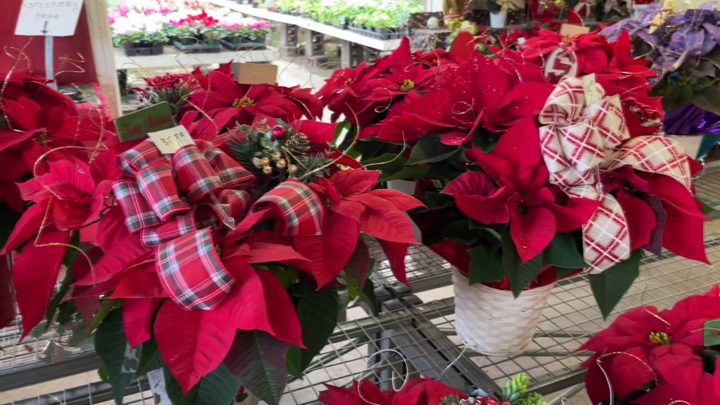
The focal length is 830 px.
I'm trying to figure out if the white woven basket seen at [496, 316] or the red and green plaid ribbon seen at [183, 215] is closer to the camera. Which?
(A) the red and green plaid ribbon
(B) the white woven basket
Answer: A
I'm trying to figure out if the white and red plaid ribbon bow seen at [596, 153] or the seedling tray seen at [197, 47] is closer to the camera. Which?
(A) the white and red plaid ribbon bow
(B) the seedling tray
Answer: A
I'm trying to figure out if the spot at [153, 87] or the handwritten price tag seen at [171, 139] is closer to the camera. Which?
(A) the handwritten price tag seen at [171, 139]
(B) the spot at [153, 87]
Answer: A
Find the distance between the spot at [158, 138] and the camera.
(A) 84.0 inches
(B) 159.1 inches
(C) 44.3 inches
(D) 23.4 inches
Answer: C
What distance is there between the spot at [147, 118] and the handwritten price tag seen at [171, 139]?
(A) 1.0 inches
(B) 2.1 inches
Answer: B
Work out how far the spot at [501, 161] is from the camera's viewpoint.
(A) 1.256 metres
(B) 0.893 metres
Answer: A
